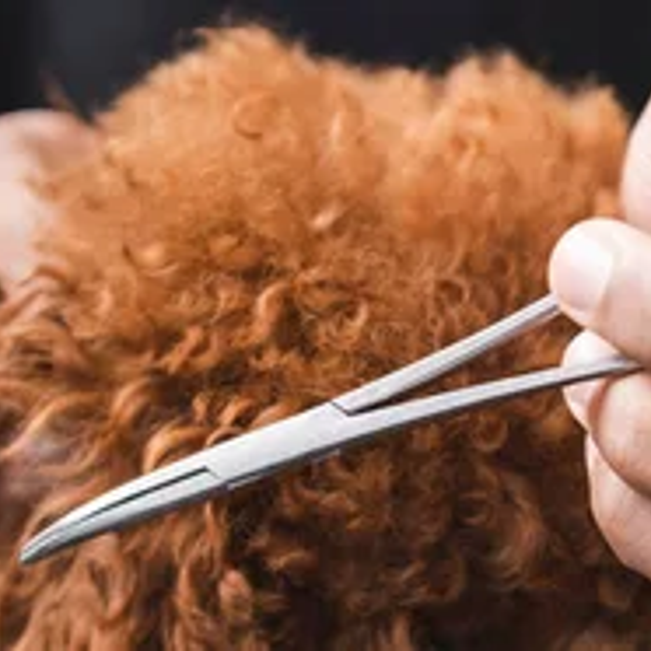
What is the depth value of the scissor blade located at column 190, row 481?
56.1 cm
Give an estimate of the overall length of the scissor blade located at column 190, row 481.
5.6 cm
open gripper how much for the scissor blade located at column 190, row 481?
0.7 cm
